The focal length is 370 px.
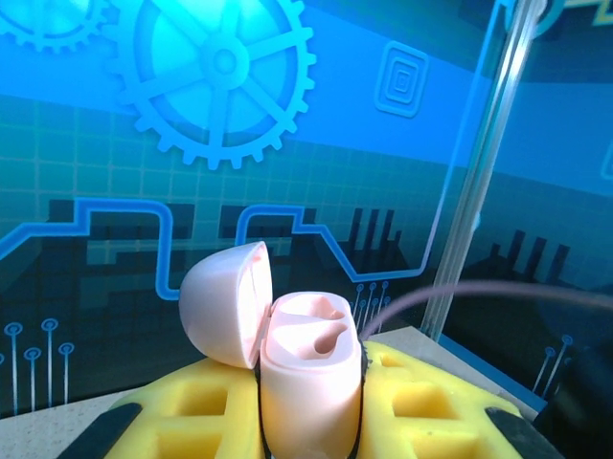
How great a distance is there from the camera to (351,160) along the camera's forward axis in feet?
2.184

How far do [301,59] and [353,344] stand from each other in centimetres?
55.6

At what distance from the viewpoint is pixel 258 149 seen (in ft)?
1.849

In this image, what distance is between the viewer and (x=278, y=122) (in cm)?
56.7

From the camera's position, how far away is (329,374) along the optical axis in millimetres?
65

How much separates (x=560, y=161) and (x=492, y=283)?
289 mm

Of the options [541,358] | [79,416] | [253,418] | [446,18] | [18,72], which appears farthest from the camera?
[541,358]

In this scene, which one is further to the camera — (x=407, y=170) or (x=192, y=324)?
(x=407, y=170)

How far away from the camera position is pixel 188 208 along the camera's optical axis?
1.749ft

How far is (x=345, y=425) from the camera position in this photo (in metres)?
0.068

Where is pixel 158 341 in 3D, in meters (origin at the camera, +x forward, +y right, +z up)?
(0.569, -0.227, -0.173)

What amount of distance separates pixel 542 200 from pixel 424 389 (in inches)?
32.19

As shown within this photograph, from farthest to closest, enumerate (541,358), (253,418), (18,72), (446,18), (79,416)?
1. (541,358)
2. (446,18)
3. (79,416)
4. (18,72)
5. (253,418)

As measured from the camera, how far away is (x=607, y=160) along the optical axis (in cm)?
65.5

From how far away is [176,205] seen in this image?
0.522 meters

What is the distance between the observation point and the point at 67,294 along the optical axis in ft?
1.570

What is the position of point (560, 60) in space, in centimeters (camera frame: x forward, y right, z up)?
(71.7, 49.5, 32.8)

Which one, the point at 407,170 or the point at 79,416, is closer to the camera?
the point at 79,416

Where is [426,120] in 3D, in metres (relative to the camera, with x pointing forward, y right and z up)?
(0.734, 0.238, 0.214)

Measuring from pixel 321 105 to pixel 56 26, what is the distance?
1.168 feet

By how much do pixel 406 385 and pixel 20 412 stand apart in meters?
0.617

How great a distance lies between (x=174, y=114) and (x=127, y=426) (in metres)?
0.486
